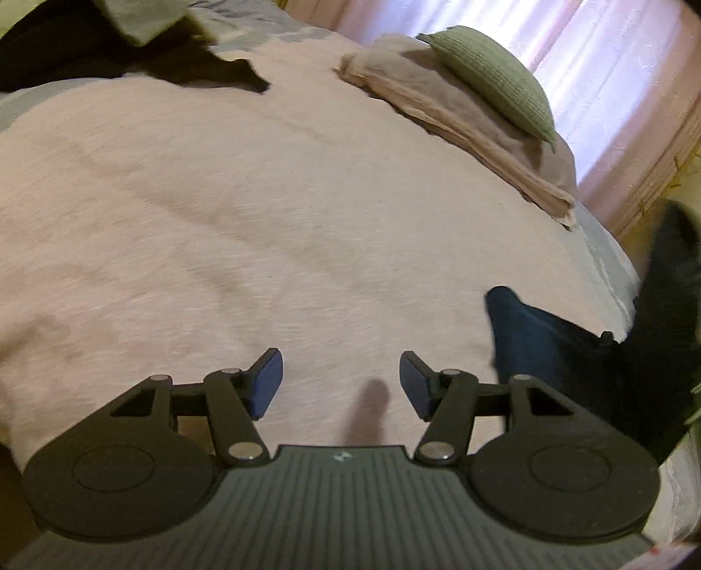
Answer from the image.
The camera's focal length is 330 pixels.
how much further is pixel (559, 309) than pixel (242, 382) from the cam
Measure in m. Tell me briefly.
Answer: 0.312 m, approximately.
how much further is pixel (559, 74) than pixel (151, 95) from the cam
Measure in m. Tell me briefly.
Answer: 0.997 m, approximately.
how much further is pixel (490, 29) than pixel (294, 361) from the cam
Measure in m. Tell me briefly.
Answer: 1.122 m, approximately.
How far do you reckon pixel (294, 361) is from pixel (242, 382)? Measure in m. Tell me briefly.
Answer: The distance is about 0.067 m.
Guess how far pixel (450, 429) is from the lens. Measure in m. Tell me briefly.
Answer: Depth: 0.067 m.
